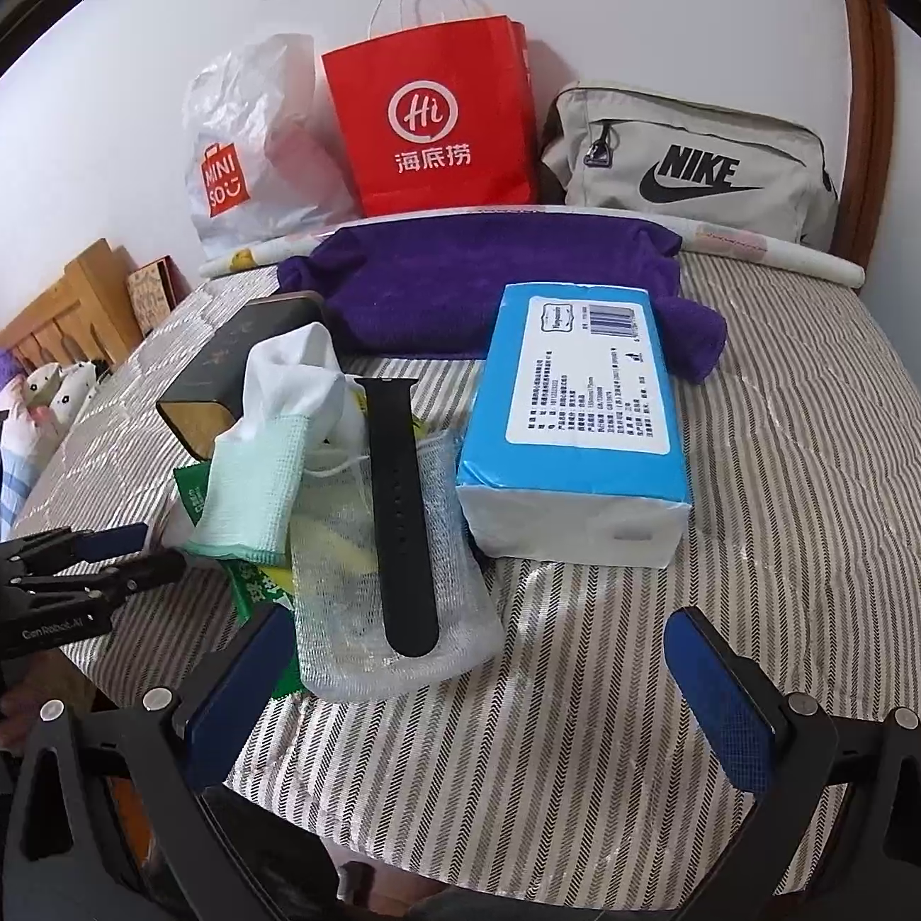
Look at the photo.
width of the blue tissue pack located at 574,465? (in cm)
8.6 centimetres.
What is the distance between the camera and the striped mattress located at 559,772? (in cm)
14.5 centimetres.
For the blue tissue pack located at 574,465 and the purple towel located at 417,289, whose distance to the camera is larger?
The purple towel.
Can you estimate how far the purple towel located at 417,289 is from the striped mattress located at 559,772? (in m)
0.378 metres.
